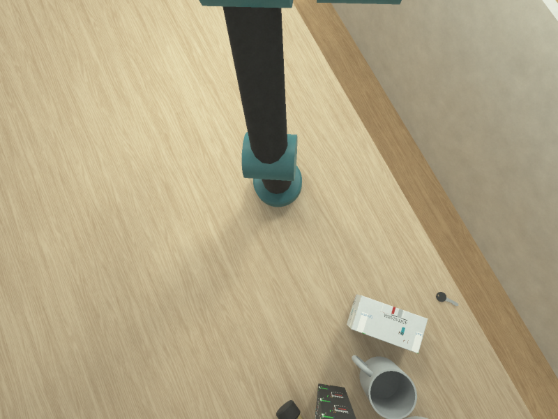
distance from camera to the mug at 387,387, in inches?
It's 29.1 in away.
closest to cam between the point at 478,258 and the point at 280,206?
the point at 280,206
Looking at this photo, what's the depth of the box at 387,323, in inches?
Roughly 27.0 in from the viewpoint.
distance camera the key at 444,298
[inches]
It's roughly 30.0 in from the lens.
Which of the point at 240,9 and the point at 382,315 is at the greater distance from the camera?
The point at 382,315, I'd say.
